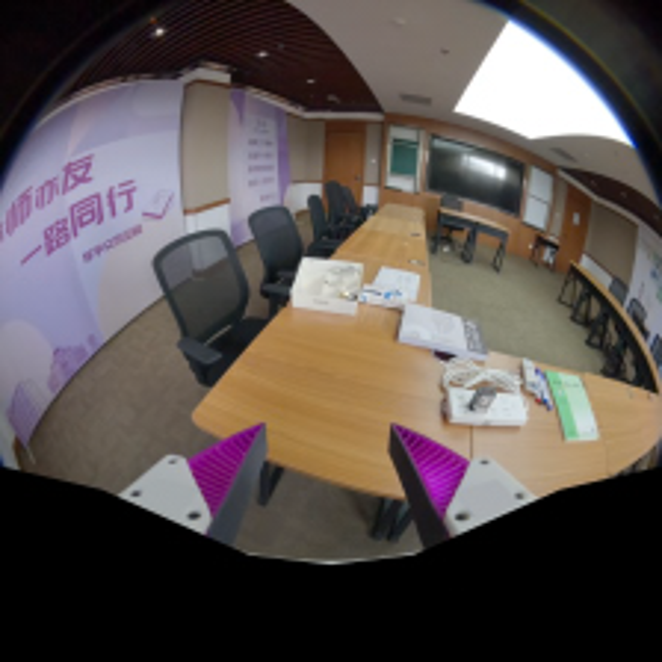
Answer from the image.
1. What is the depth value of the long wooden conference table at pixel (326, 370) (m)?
about 0.63 m
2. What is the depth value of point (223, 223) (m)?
about 2.75 m
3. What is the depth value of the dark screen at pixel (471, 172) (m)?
about 4.09 m
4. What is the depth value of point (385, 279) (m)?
about 1.07 m
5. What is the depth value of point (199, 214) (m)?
about 2.32 m
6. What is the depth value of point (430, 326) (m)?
about 0.76 m
